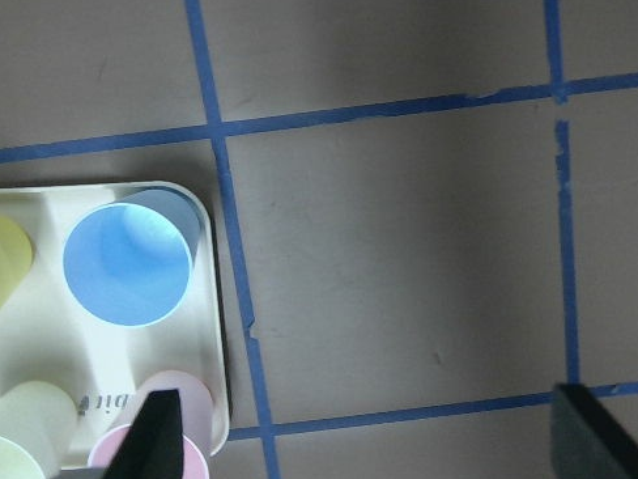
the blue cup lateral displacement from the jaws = 142 mm left
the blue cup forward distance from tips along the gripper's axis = 258 mm
